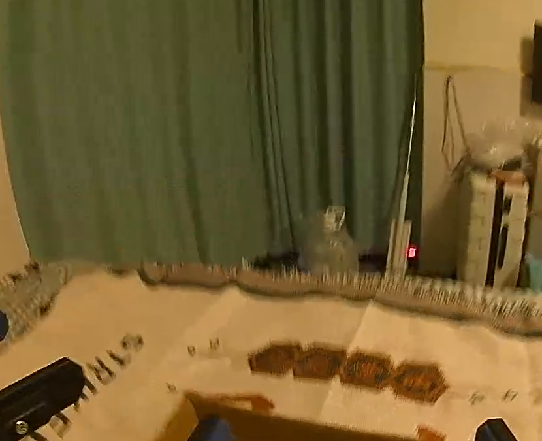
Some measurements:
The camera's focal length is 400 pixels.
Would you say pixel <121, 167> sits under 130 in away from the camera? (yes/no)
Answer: yes
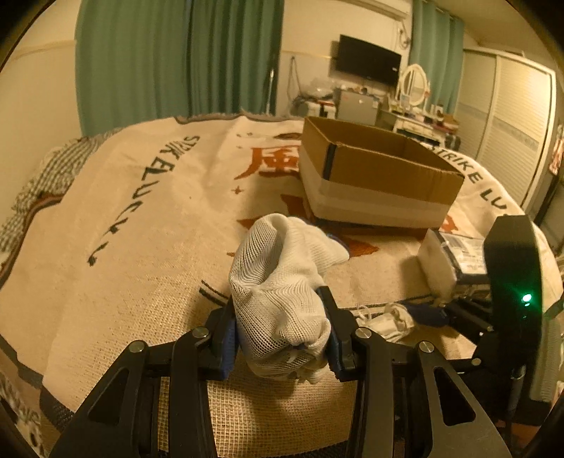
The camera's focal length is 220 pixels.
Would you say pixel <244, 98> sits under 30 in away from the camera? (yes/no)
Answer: no
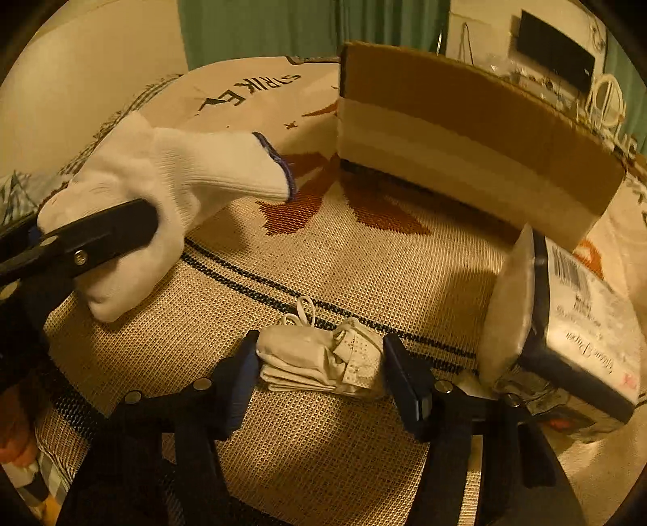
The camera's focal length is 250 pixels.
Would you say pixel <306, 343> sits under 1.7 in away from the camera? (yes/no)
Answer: no
